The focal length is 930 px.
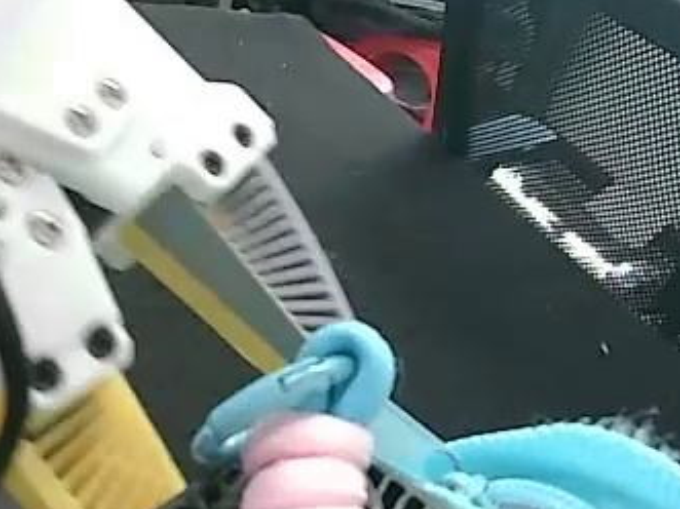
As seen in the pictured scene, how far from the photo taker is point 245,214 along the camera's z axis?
0.182m

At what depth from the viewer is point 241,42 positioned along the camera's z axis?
742 mm

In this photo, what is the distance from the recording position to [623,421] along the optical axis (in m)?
0.493

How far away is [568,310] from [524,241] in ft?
0.239

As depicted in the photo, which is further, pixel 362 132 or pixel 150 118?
pixel 362 132

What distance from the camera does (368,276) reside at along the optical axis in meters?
0.534

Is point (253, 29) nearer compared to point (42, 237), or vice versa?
point (42, 237)

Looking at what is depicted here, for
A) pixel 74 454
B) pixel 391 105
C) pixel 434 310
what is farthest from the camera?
pixel 391 105

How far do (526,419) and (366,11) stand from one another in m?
1.297

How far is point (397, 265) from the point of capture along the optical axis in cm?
55.0

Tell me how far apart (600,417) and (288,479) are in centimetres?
41.4

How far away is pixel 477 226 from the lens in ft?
2.027

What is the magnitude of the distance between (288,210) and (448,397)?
0.300m

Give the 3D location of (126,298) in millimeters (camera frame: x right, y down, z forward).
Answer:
(-104, 22, 456)

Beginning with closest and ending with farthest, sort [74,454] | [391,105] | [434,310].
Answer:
[74,454]
[434,310]
[391,105]

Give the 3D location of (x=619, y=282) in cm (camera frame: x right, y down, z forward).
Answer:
(19.7, 2.0, 65.1)

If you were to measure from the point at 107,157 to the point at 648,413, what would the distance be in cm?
42.1

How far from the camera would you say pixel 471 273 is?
1.862 ft

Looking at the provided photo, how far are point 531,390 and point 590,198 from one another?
209 mm

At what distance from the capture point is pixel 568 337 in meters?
0.542

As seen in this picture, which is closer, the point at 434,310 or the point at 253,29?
the point at 434,310

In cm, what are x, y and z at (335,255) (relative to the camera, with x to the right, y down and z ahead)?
(-0.2, 0.1, 54.1)

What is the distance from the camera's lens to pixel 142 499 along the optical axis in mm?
144
